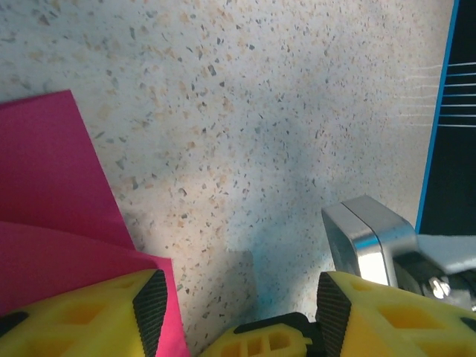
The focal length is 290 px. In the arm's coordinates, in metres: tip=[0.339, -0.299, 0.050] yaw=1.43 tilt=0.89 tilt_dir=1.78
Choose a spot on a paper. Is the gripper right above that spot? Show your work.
Paper: pixel (65, 239)
Where the gripper would land: (169, 249)
Offset right in the image ≈ -0.041 m
Offset up in the image ≈ 0.020 m
Image right, in the arm's axes = (cos(yaw), sin(yaw)) = (cos(1.43), sin(1.43)) = (0.140, 0.990)
Image up, in the arm's axes = (-sin(yaw), cos(yaw)) = (-0.990, 0.140)
Move = offset right · image right + offset up · image up = -0.041 · (0.140, 0.990) + 0.020 · (-0.990, 0.140) = (-0.026, -0.038) m
New position = tip + move = (0.339, -0.299) + (-0.026, -0.038) = (0.313, -0.337) m
Distance to move = √((-0.026)² + (-0.038)²) = 0.046 m
Lined up (within 0.02 m)? 0.046 ≥ 0.02, so no
